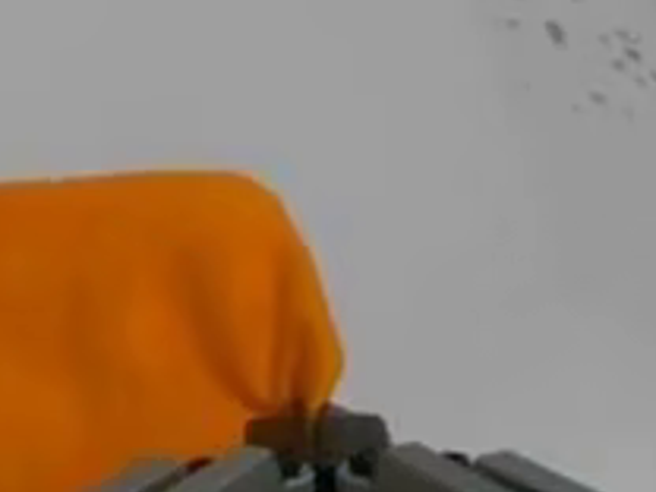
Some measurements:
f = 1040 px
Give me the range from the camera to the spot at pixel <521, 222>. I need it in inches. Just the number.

17.4

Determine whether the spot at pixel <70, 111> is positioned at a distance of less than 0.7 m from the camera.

Yes.

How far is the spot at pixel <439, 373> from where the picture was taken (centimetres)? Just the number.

37.4

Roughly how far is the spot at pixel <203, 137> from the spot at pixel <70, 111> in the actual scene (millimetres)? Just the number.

51

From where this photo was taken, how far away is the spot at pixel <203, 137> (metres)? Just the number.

0.381

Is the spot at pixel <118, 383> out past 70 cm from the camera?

No.

